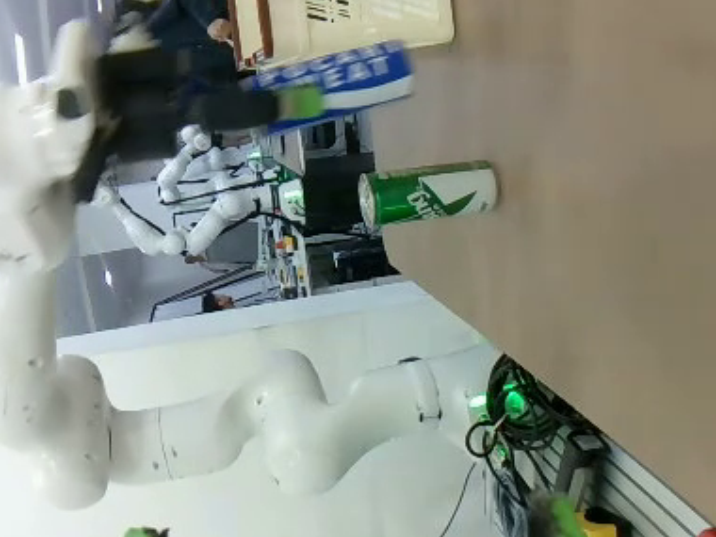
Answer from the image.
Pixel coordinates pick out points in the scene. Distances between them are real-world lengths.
Q1. So how far is the point at (558, 479) from the point at (634, 530)? A rough figure will do. Don't use digits.
A1. one hundred twenty-five millimetres

Q2. How far away does the point at (458, 470) sit from the point where this was shot? A rough figure will do. Don't use digits.
A2. two thousand one hundred ninety-seven millimetres

Q3. Estimate, in the real 3D scene, the distance from the point at (458, 470) to the point at (338, 25). A rough figure will do. Don't use digits.
A3. one thousand eight hundred nineteen millimetres

Q4. Can you tell how far the point at (558, 479) is from the camera? A rough figure will do. Don't use digits.
A4. eight hundred nineteen millimetres

Q5. what depth is the point at (607, 488) at
A rough figure will do. Don't use digits.
A5. seven hundred eighty-one millimetres

Q6. From where this photo was taken, how far away is the point at (57, 536)? A rough figure will do. Don't use digits.
A6. one thousand nine hundred four millimetres

Q7. The point at (607, 488) from the point at (57, 536), distance? A rough figure will do. Don't use digits.
A7. one thousand seven hundred ninety-four millimetres

Q8. Find the distance between the point at (634, 530) and the camera. A rough figure will do. Don't use digits.
A8. seven hundred twenty-five millimetres

